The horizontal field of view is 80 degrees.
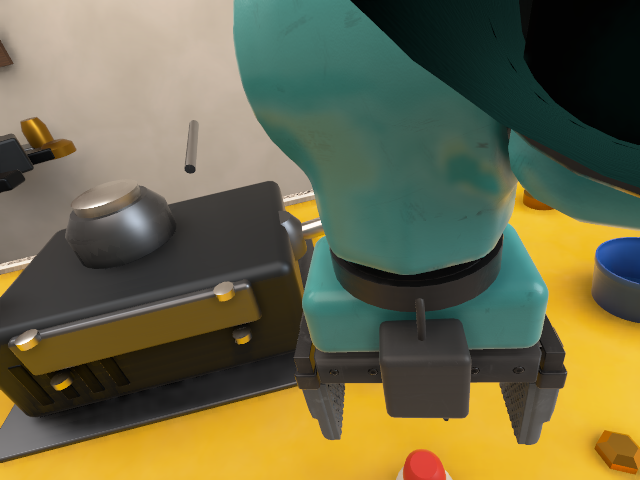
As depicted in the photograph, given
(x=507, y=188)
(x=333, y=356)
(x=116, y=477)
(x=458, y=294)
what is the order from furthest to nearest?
1. (x=116, y=477)
2. (x=333, y=356)
3. (x=458, y=294)
4. (x=507, y=188)

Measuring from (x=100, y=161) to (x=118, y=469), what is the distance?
2023 mm

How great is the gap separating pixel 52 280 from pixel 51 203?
80.55 inches

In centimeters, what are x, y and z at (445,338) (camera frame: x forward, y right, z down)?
(13.9, 4.6, 3.6)

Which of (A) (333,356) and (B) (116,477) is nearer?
(A) (333,356)

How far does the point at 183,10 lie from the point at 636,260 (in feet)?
6.429

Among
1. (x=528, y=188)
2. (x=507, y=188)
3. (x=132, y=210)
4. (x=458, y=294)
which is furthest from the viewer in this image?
(x=132, y=210)

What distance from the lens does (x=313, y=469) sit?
33.8cm

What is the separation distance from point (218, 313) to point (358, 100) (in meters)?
0.329

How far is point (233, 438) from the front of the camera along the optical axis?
1.235ft

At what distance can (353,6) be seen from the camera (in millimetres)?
83

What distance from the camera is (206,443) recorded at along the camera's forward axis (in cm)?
37.7

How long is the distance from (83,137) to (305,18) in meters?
2.269

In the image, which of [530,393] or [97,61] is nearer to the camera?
[530,393]

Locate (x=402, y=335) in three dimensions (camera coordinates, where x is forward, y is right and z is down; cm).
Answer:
(14.4, 3.1, 3.6)

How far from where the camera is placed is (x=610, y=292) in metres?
0.405

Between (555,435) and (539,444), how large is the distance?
17 mm

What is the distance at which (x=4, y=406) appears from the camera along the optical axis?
18.32 inches

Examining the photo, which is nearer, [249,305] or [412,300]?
[412,300]

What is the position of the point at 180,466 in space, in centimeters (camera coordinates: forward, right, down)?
(36.2, -13.2, 21.5)

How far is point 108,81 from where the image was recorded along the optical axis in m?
1.844

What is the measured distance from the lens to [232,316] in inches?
15.30

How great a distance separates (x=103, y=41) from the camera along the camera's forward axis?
175.9 cm
